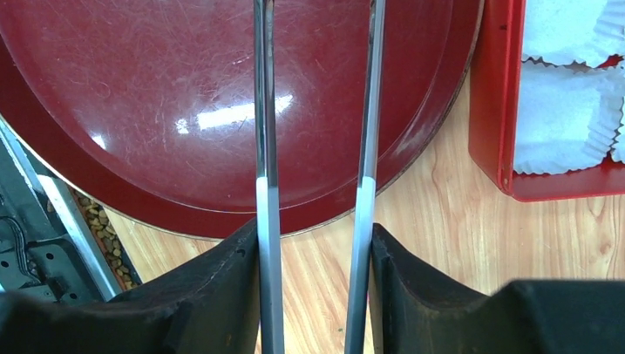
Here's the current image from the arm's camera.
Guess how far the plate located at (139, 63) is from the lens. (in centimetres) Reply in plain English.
The photo places the plate located at (139, 63) at a depth of 24.5 cm.
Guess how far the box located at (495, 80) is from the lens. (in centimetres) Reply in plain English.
The photo places the box located at (495, 80) at a depth of 19.4 cm.
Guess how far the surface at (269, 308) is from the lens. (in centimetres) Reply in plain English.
The photo places the surface at (269, 308) at a depth of 12.1 cm.
